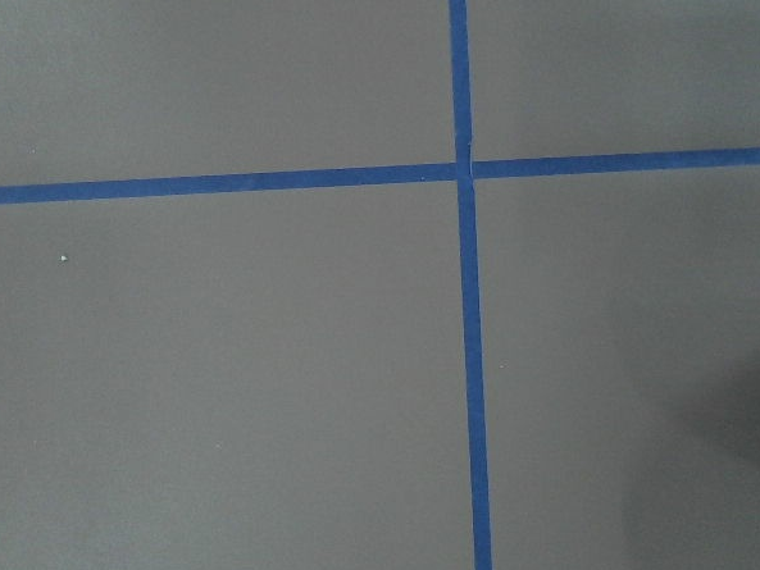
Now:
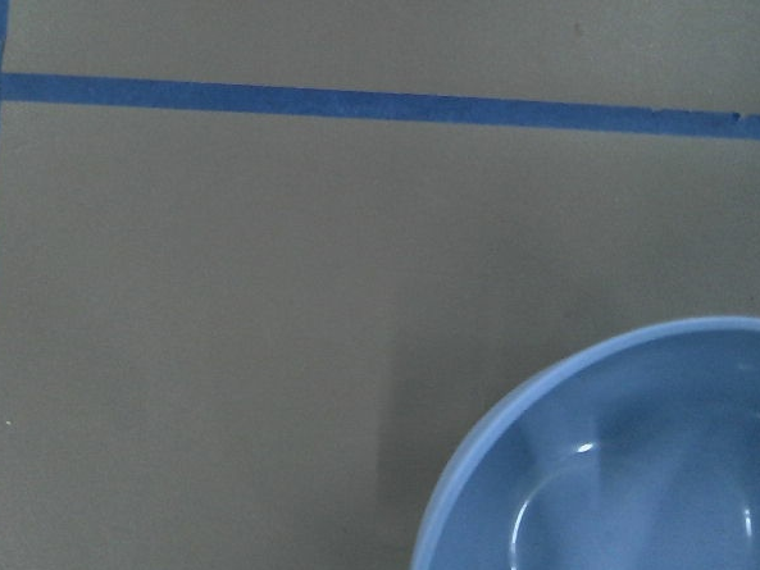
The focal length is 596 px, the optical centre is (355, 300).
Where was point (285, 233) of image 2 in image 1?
[648, 241]
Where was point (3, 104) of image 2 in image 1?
[476, 181]
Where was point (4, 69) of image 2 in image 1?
[474, 160]
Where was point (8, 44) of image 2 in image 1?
[474, 144]
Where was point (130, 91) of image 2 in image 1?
[549, 165]
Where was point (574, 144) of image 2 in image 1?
out of view
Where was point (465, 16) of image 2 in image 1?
[747, 95]
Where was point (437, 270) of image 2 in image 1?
[740, 255]
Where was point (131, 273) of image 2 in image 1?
[561, 274]
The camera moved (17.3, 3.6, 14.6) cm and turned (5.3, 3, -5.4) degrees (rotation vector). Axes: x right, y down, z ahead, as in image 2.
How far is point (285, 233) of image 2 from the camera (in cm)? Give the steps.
Match in image 1: (648, 241)
Lens distortion: small
Corrected for the turn = (648, 241) rotated by (-5.3, -3, 5.4) degrees = (611, 323)
Disparity in x = 611 - 285 = 326 px
Pixels from centre = 611 - 355 = 256 px
Depth = (focal length * move right - pixels from centre * move ahead) / disparity = (596 * 17.3 - 256 * 14.6) / 326 = (10310.8 - 3737.6) / 326 = 6573.2 / 326 = 20.2 cm
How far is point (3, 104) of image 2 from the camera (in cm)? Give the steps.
Match in image 1: (476, 181)
Lens distortion: small
Corrected for the turn = (476, 181) rotated by (-5.3, -3, 5.4) degrees = (450, 248)
Disparity in x = 450 - 3 = 447 px
Pixels from centre = 450 - 355 = 95 px
Depth = (focal length * move right - pixels from centre * move ahead) / disparity = (596 * 17.3 - 95 * 14.6) / 447 = (10310.8 - 1387) / 447 = 8923.8 / 447 = 20.0 cm
